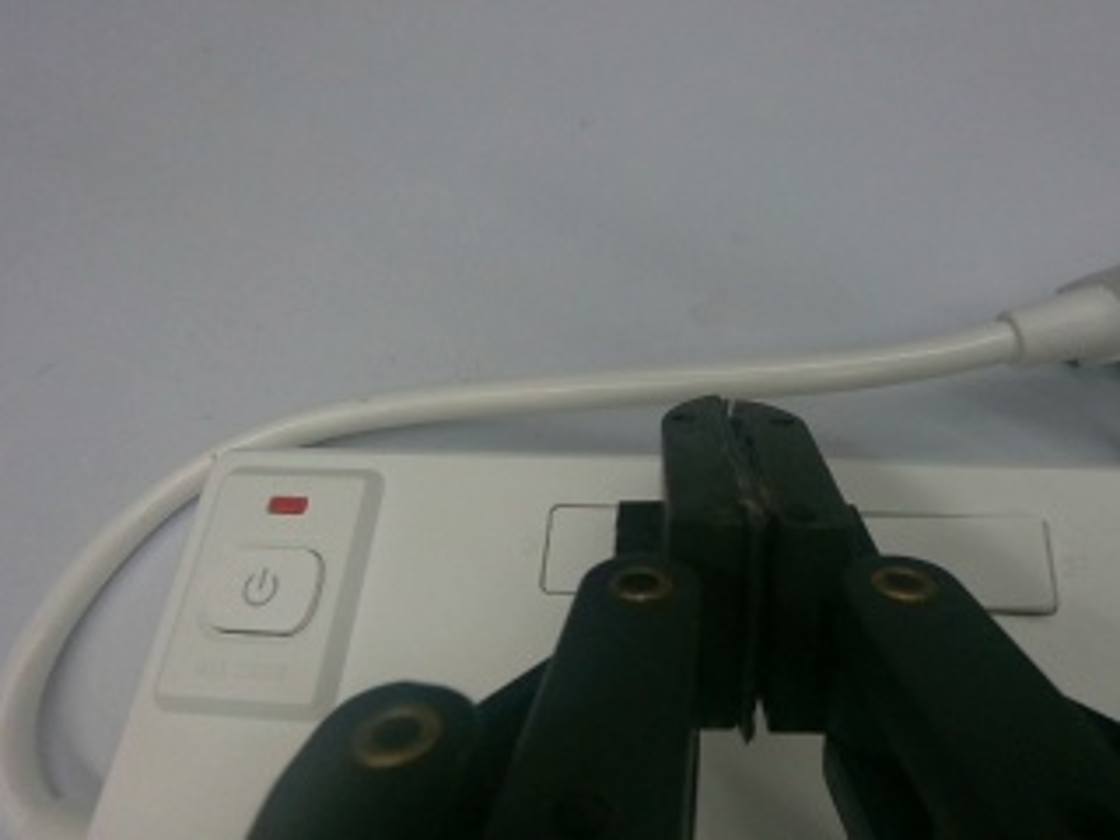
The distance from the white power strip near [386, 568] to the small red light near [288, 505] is 2.1 centimetres.
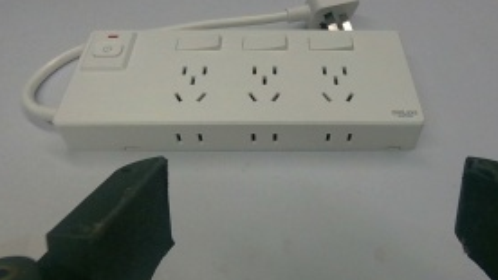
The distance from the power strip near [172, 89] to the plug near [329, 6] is 12.8 centimetres.
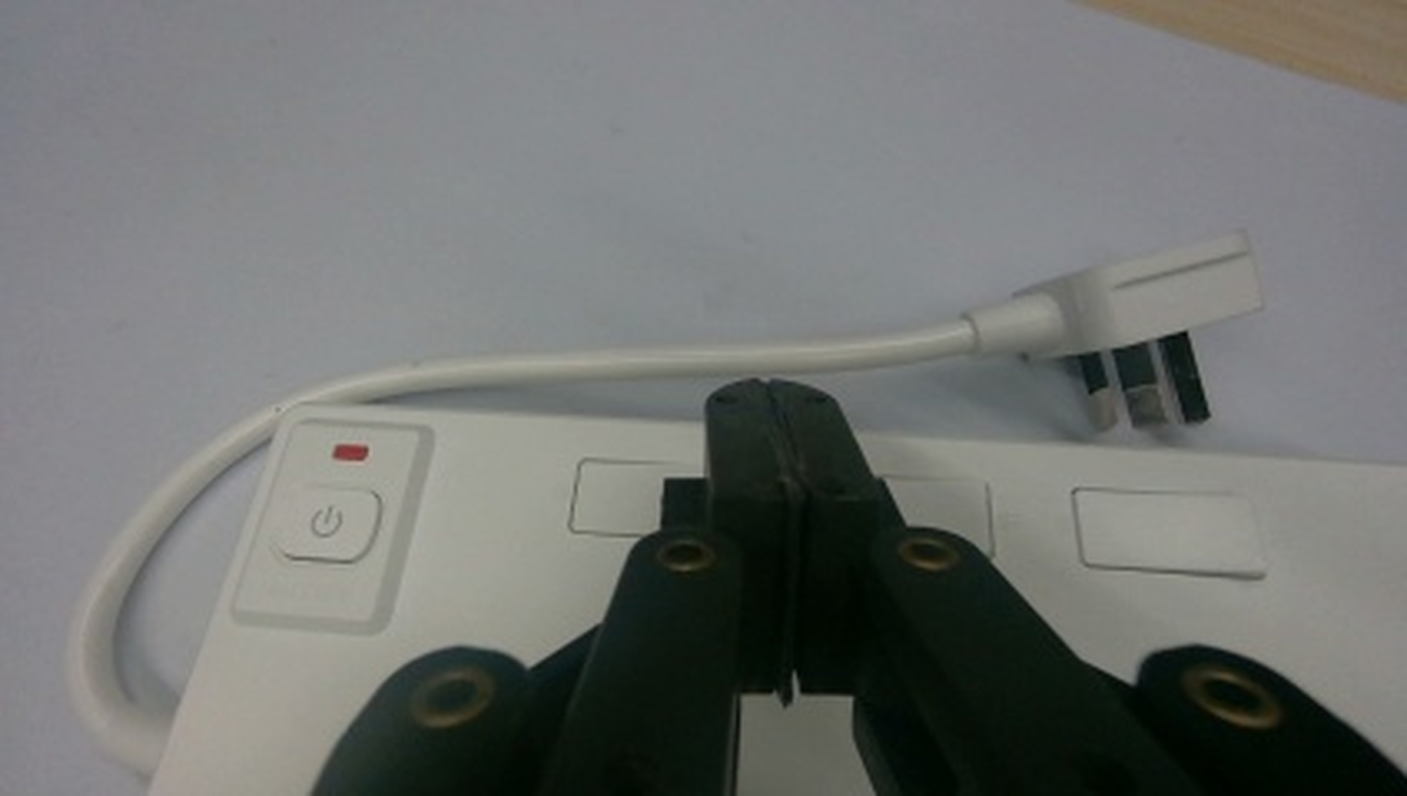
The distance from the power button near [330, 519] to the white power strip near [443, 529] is 2.1 centimetres.
